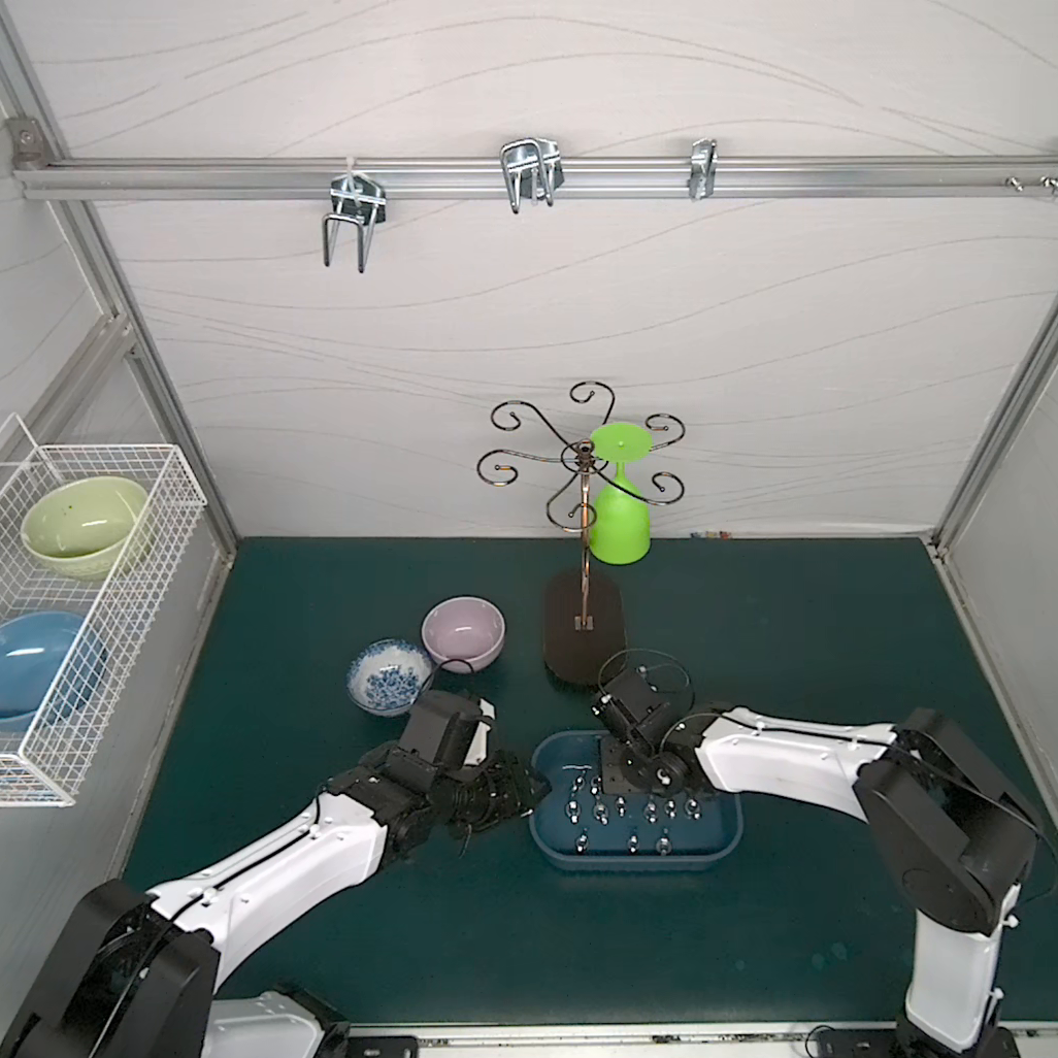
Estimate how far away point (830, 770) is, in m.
0.562
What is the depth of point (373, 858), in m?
0.596
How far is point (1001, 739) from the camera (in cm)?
101.3
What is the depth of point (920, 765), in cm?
56.3
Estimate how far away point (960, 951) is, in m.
0.559
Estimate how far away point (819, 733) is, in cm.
59.4
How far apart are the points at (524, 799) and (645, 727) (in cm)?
14.1
